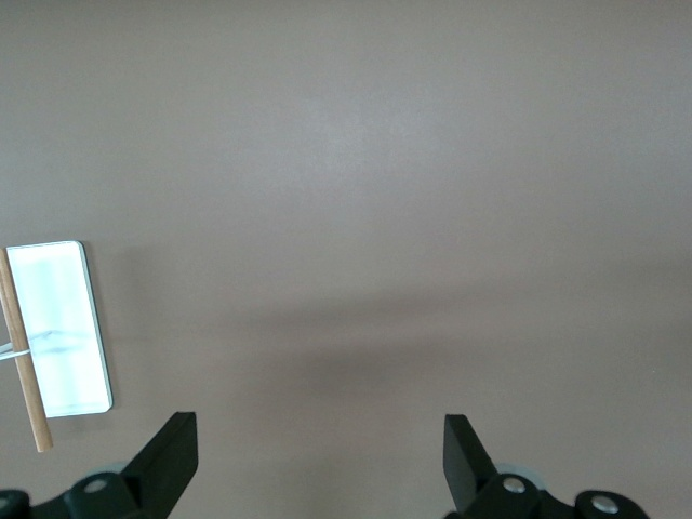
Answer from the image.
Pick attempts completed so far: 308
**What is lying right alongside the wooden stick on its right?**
A pale, shiny panel with rounded corners

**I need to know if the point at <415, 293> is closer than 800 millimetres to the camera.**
Yes.

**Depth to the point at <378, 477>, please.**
591 millimetres.

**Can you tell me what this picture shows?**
A robot gripper's two black fingers are over a plain greyish-beige surface, with a pale, shiny rounded-corner panel and a wooden stick at the left edge.

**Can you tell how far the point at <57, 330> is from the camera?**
568 millimetres.

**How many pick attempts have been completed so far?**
308 pick attempts

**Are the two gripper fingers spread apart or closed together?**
The gripper fingers are spread wide apart.

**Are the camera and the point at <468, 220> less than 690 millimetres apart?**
Yes.

